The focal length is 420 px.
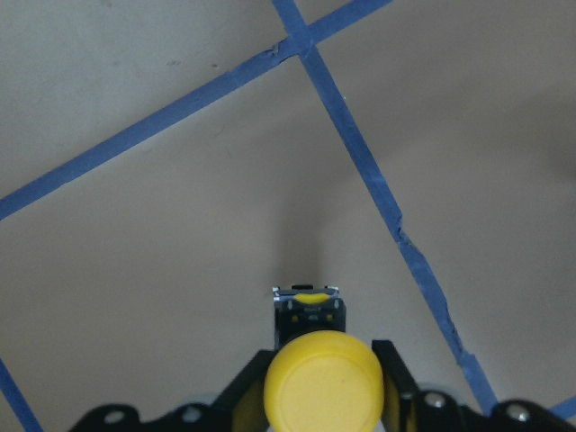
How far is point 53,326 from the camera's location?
23.5 cm

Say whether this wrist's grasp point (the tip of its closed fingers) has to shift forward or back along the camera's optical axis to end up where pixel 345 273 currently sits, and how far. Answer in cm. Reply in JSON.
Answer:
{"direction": "forward", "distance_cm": 6.1}

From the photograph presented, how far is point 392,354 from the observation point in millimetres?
145

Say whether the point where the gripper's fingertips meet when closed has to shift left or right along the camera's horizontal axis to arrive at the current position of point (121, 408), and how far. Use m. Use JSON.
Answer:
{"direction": "left", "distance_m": 0.056}

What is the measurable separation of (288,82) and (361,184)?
65 millimetres

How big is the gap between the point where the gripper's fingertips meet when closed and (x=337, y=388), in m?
0.030

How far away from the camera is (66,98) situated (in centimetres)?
22.4

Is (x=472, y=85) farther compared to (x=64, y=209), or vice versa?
(x=64, y=209)

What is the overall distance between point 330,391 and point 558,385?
15.9 centimetres

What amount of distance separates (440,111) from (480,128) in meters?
0.022

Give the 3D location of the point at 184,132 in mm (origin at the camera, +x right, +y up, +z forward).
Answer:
(-58, 43, 221)

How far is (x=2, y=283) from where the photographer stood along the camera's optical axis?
23.5 cm

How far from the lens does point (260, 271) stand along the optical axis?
224 millimetres

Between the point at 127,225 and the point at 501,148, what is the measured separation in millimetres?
200

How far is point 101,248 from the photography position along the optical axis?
0.229m

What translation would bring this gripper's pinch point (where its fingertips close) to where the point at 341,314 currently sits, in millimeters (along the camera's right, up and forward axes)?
(9, 19, 10)

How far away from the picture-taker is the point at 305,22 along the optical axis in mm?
212

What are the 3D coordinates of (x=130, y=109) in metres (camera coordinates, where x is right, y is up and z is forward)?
(-0.087, 0.055, 0.222)

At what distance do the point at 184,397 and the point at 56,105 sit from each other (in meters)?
0.175

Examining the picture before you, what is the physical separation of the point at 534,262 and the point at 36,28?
0.290 m

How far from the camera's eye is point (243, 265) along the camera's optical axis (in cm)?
22.4

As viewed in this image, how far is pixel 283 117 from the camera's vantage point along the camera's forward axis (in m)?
0.216

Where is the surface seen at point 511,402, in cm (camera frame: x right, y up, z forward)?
(5.7, -4.9, 10.8)
